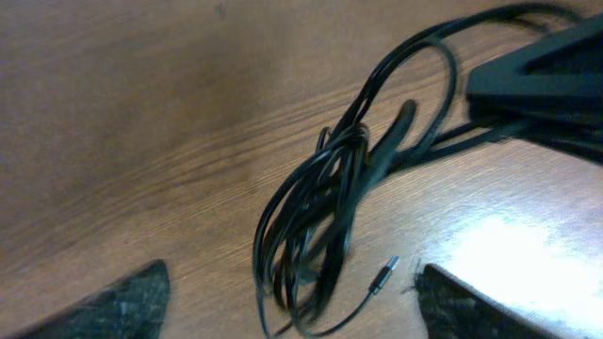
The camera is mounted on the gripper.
depth reading for the surface at (184, 54)	301 mm
depth of the surface at (515, 323)	61 mm
the surface at (82, 295) depth value	246 mm
viewer distance to the surface at (469, 219)	292 mm
spatial distance the surface at (24, 73) to the surface at (184, 54)	145 mm
